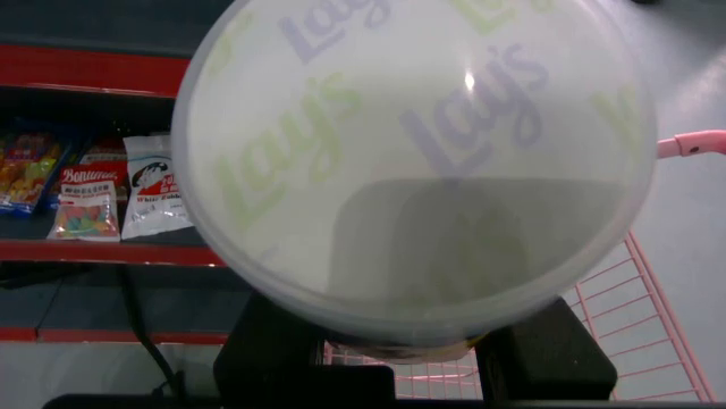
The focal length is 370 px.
(1) what is distance of point (40, 316) to the camera
Give it in mm. Tell me briefly.
Solution: Roughly 1000 mm.
(2) For this photo, is point (697, 315) or point (49, 251) closer to the camera? Answer in a sentence.
Solution: I'd say point (49, 251).
(3) Relative to the camera, is point (48, 251) nearer than point (47, 65)?
Solution: No
(4) From the camera, how far is point (131, 286) (mm)? Answer in a sentence.
Solution: That's 1039 mm.
(5) I want to know how far point (36, 266) is from the camera. Give it in mm. Answer in a sentence.
Solution: I'd estimate 1018 mm.
